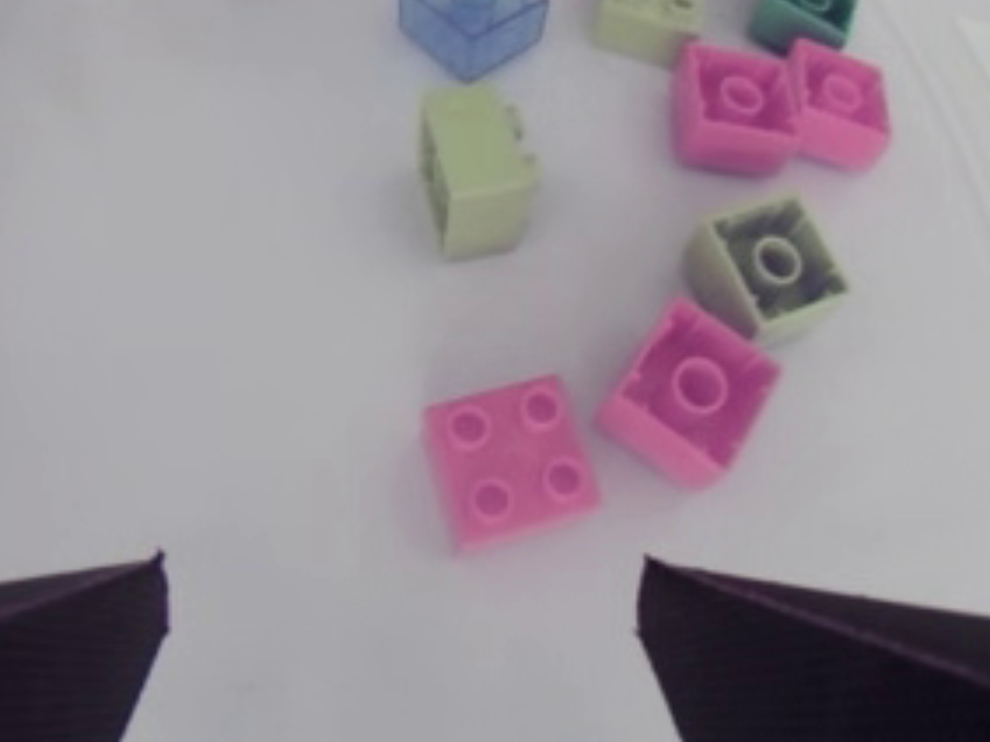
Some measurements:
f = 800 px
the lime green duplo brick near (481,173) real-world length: 4 cm
